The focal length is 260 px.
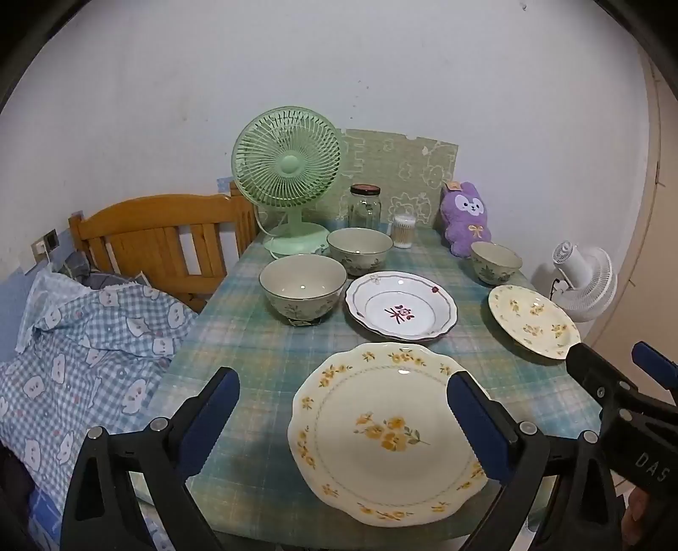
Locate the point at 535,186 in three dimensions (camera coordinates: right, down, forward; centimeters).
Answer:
(63.3, -35.9, 61.9)

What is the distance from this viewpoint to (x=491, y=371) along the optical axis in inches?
12.44

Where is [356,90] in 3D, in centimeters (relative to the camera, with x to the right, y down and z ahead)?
(3.7, -53.1, 51.7)

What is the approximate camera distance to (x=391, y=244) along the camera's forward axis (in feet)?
1.55

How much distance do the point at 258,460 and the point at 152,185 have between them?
0.87m

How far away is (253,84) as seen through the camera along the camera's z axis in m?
0.50

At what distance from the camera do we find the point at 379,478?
0.20m

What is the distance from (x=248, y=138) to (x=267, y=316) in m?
0.32

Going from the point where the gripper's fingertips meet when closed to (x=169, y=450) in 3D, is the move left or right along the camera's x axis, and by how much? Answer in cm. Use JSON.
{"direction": "left", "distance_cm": 5.2}

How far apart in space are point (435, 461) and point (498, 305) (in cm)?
29.3

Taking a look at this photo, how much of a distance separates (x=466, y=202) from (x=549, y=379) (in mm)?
485

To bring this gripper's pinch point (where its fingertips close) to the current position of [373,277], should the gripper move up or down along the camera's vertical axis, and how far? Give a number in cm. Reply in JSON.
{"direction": "up", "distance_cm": 6.7}

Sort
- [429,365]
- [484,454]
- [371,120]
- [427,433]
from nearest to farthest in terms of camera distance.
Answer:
[484,454] < [427,433] < [429,365] < [371,120]

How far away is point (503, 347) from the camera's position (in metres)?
0.35

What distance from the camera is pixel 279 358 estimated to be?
33.1 centimetres

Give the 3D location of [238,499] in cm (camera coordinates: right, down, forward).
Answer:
(-9.7, 19.1, 17.5)

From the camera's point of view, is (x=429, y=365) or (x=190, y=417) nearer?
(x=190, y=417)

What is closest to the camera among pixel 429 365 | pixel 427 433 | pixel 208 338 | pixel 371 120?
pixel 427 433

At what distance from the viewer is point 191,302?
0.89 m

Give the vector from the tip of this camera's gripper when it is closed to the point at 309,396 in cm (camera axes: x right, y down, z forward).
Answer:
(-3.4, 6.9, 12.3)

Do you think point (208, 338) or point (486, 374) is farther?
point (208, 338)

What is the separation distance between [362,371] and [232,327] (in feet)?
0.69

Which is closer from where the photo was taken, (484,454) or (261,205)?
(484,454)

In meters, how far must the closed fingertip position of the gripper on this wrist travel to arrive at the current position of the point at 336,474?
0.14

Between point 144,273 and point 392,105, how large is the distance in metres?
1.02

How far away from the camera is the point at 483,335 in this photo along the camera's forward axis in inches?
14.80

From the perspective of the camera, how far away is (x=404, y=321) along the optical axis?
1.296 feet
